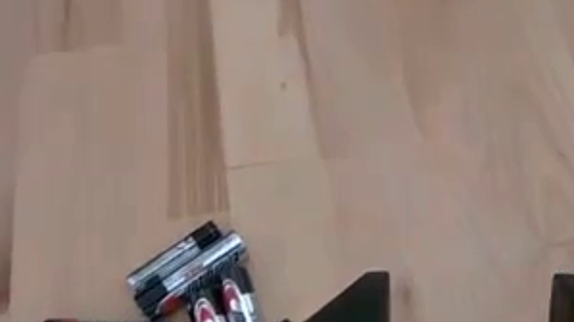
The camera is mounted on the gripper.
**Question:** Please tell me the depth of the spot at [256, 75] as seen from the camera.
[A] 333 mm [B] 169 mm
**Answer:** [A]

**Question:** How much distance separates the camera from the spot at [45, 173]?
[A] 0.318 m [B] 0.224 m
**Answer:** [A]

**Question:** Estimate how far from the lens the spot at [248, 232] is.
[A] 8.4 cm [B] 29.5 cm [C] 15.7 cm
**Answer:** [B]

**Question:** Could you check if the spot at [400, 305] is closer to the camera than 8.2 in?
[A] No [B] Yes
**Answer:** [A]

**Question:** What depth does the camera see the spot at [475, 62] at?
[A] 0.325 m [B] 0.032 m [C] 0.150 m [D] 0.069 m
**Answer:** [A]

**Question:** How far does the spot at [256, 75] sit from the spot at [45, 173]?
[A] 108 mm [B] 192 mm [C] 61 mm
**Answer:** [A]

